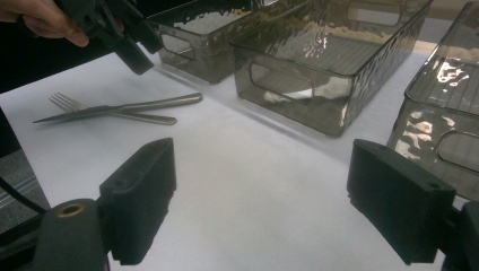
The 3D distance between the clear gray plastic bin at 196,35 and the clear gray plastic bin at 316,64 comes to 0.187m.
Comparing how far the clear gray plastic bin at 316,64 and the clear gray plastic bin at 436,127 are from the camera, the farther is the clear gray plastic bin at 316,64.
